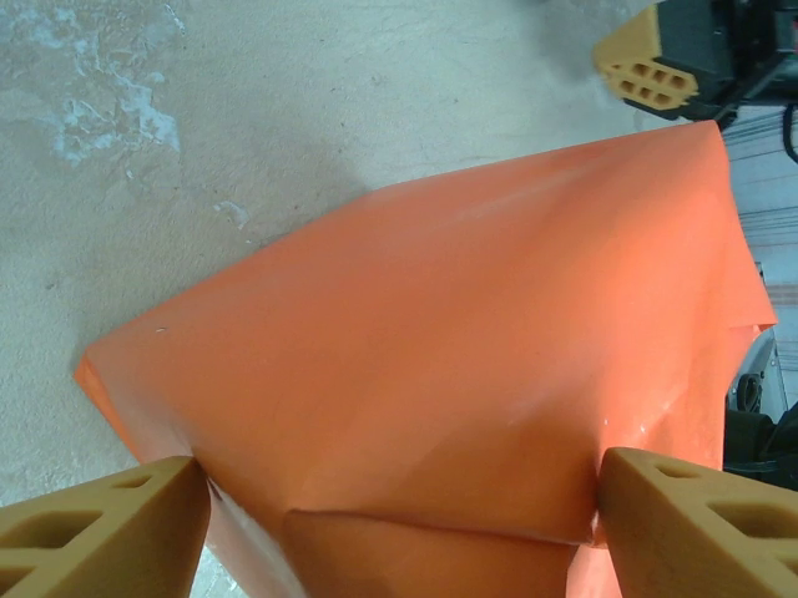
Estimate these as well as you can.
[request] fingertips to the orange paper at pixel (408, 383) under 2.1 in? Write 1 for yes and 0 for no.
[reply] 1
